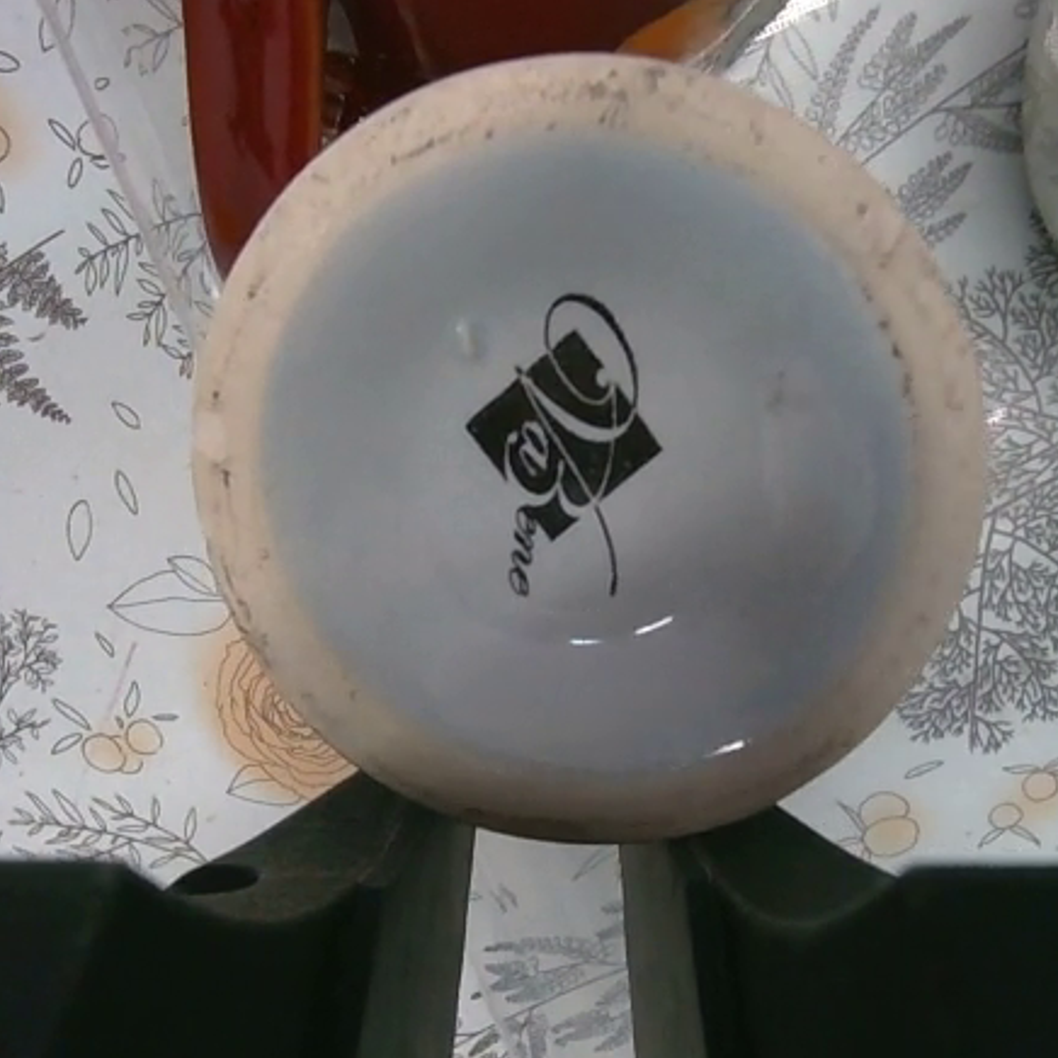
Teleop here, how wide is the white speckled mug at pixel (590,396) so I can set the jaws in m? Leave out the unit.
0.065
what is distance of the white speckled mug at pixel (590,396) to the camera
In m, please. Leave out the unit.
0.080
